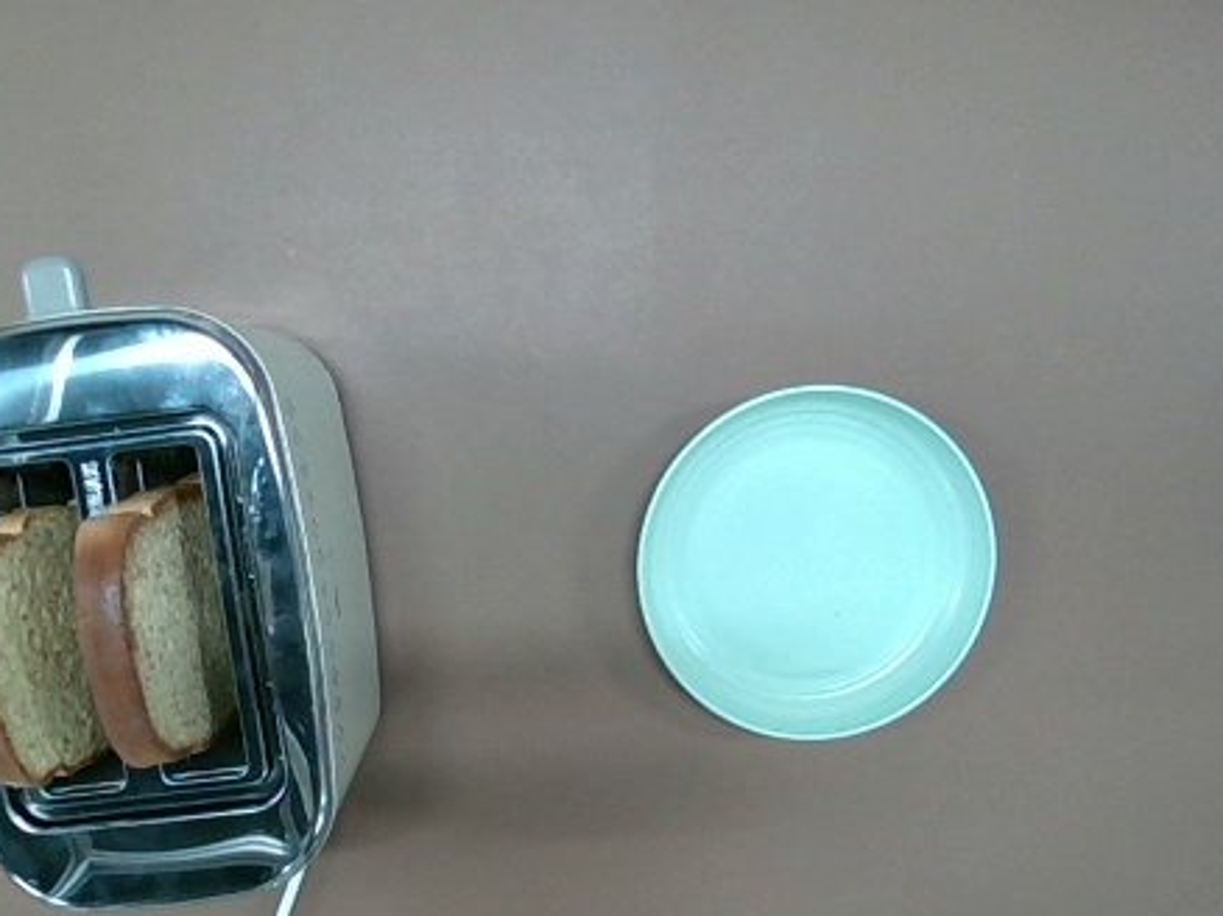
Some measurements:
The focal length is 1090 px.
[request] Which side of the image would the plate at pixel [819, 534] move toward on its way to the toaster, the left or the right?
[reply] left
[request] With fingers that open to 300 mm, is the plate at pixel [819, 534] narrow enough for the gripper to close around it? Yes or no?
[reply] yes
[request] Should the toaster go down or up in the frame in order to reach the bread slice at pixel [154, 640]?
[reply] down
